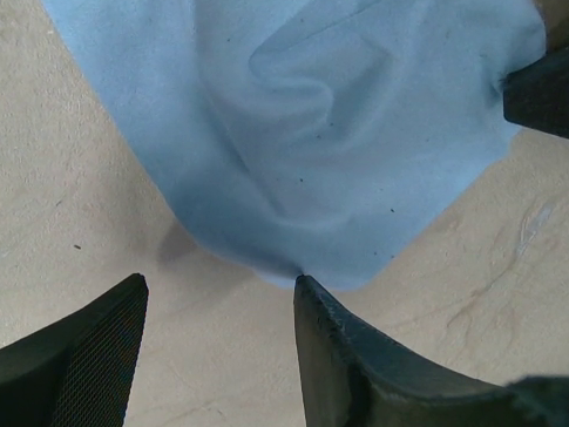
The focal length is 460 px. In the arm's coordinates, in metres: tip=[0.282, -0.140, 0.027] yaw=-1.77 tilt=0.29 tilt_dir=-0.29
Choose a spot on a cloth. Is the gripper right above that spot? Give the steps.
Cloth: at (311, 99)
Spot straight below the gripper: (221, 258)
Error right in the image ~ 0.026 m
Error up in the image ~ 0.059 m
Image right, in the arm's axes = (cos(yaw), sin(yaw)) = (cos(-1.77), sin(-1.77)) = (-0.198, -0.980)
Image up, in the arm's axes = (-sin(yaw), cos(yaw)) = (0.980, -0.198)
Move = error right * image right + error up * image up = 0.026 * (-0.198, -0.980) + 0.059 * (0.980, -0.198) = (0.053, -0.037) m
Target = tip + move = (0.282, -0.140) + (0.053, -0.037) = (0.335, -0.177) m
Length of the move = sqrt(0.053**2 + (-0.037)**2) = 0.065 m
Lined up (within 0.02 m)? 0.065 >= 0.02, so no
